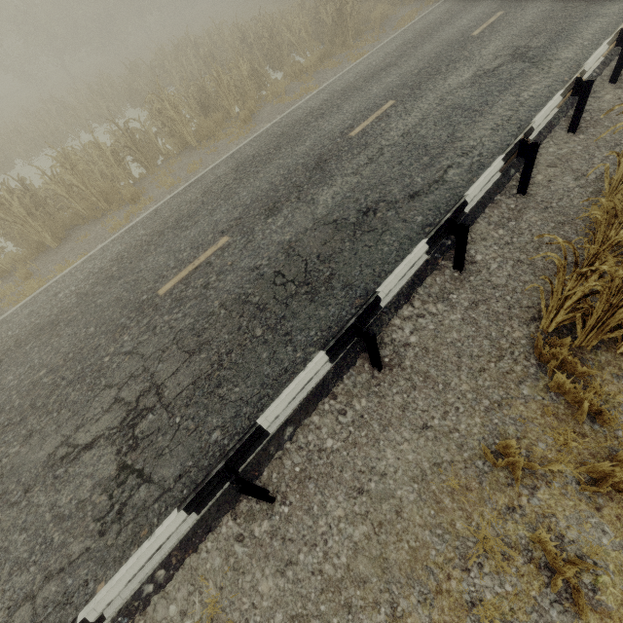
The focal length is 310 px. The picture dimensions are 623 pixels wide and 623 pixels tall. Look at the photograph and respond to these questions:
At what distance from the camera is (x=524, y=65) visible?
752cm

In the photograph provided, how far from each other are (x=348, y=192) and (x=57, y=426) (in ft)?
20.9

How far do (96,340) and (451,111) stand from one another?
885 centimetres

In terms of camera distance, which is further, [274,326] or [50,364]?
[50,364]

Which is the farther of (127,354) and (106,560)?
(127,354)

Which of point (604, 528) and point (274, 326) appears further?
point (274, 326)

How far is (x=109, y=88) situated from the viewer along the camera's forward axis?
17.9 meters

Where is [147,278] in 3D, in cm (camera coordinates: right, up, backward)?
(-337, 67, -640)

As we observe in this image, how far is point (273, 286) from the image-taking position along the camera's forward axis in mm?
5277

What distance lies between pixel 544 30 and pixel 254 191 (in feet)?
29.4

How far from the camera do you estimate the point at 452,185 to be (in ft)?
18.6

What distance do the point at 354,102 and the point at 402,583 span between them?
10357 millimetres

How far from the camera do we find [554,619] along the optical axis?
8.12 ft

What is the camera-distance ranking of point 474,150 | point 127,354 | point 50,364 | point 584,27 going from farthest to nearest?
point 584,27 > point 474,150 > point 50,364 > point 127,354

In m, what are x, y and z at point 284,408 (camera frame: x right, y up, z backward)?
(-0.28, -1.03, -3.30)

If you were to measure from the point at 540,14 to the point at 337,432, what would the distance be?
13.0 meters

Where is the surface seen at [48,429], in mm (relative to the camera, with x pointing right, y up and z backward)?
(-3979, -1787, -4707)

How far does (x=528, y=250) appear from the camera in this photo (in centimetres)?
461

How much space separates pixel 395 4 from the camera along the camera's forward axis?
49.0 ft

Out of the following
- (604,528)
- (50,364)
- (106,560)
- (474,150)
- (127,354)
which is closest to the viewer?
(604,528)

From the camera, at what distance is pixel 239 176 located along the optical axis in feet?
26.6

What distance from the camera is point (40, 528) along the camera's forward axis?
12.6ft

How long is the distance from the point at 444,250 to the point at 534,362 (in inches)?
82.1
